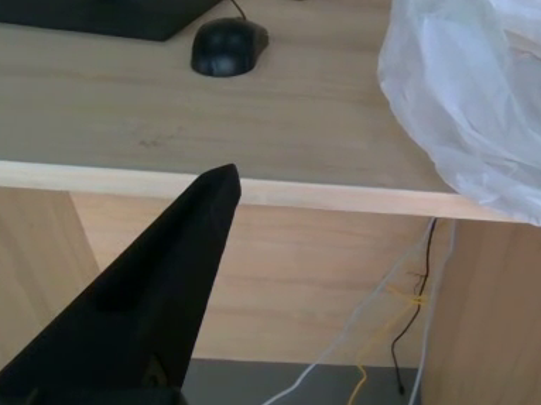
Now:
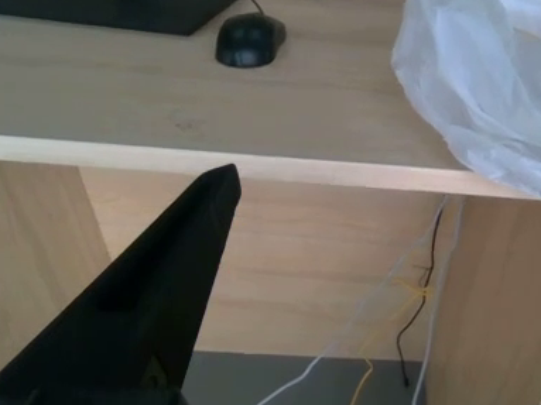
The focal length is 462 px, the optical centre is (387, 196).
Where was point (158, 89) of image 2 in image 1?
[126, 102]
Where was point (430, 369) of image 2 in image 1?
[425, 375]
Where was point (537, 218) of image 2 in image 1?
[534, 230]
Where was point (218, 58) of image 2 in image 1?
[193, 67]
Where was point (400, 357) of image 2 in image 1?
[394, 364]
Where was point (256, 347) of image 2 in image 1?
[248, 355]
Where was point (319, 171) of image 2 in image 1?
[295, 195]
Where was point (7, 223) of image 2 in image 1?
out of view
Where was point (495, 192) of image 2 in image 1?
[487, 217]
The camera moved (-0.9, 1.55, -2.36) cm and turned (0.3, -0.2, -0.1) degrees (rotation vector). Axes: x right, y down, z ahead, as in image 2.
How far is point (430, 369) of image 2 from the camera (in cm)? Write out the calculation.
Match in image 1: (425, 375)
Lens distortion: small
Corrected for the turn = (425, 375) rotated by (-0.3, 0.2, 0.1) degrees = (426, 378)
Shift in y = 378 - 369 = 9 px, too small to triangulate
Depth by eye ≈ 105.6 cm
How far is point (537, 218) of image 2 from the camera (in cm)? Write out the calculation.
Match in image 1: (534, 230)
Lens distortion: small
Corrected for the turn = (534, 230) rotated by (-0.3, 0.2, 0.1) degrees = (536, 233)
Shift in y = 233 - 218 = 15 px
Pixels from centre = 233 - 196 = 37 px
Depth = (focal length × move down - pixels from centre × move ahead) / shift = (462 × 1.55 - 37 × (-2.36)) / 15 = (716.1 - (-87.32)) / 15 = 803.42 / 15 = 53.6 cm
